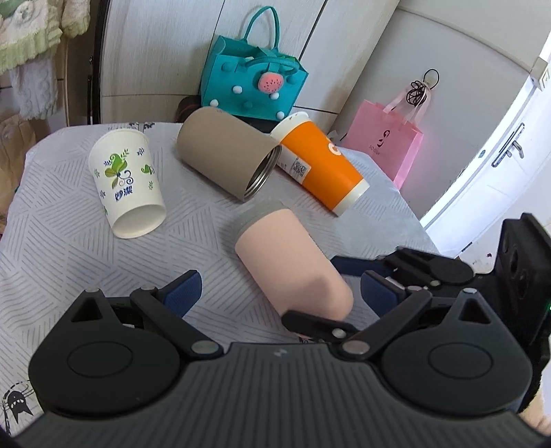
Q1. In the picture, if the orange cup at pixel 309,158 slid a little to the left, would the sideways gap between the orange cup at pixel 309,158 and the white leaf-printed paper cup at pixel 119,161 widen?
A1. no

Q2. To get the pink bag at pixel 379,132 centred in the shot as soon as possible, should the camera turn right or left?
A2. right

Q3. If the box drawn around the white leaf-printed paper cup at pixel 119,161 is expanded until it covers the orange cup at pixel 309,158 too, which vertical edge of the box stays where it was, the right or left one?
A3. left

